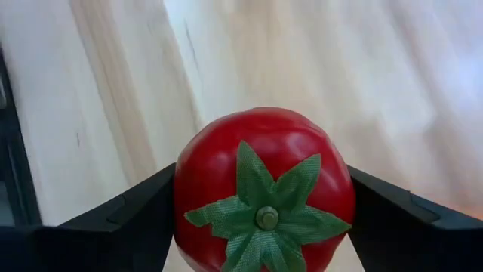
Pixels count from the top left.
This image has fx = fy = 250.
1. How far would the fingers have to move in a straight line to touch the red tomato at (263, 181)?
38 millimetres
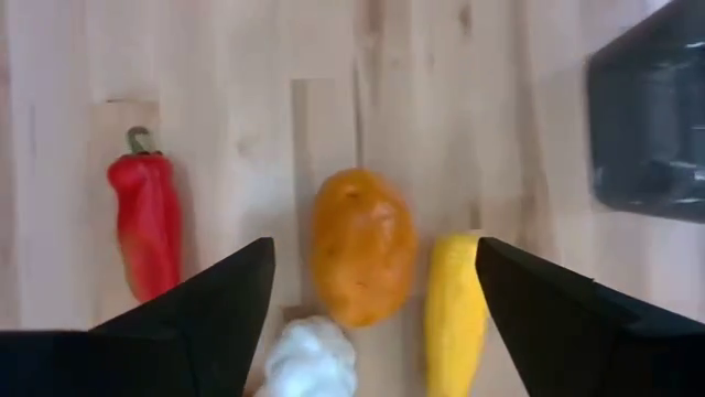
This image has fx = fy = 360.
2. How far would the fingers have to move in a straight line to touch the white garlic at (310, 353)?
123 millimetres
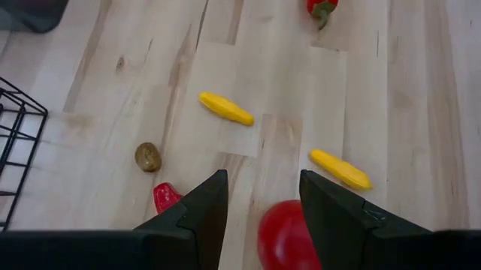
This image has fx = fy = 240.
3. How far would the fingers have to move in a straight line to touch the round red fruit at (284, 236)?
94 millimetres
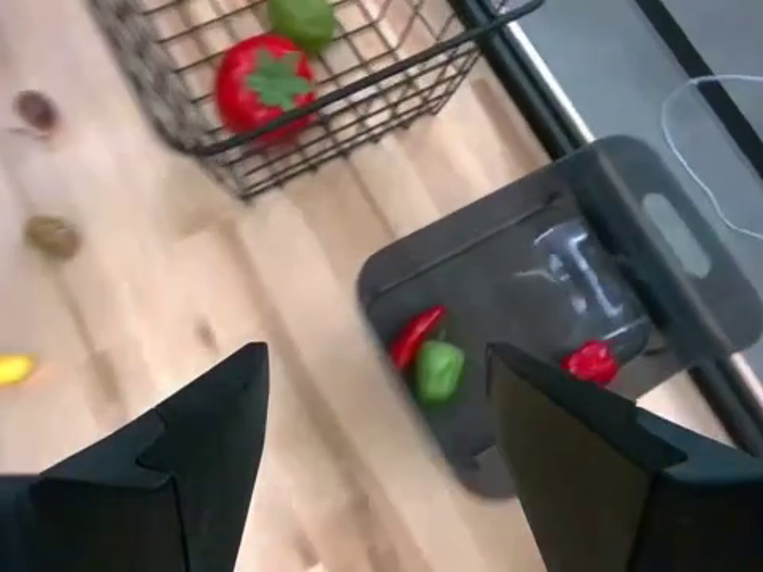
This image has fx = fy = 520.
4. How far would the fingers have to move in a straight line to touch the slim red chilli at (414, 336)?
218 millimetres
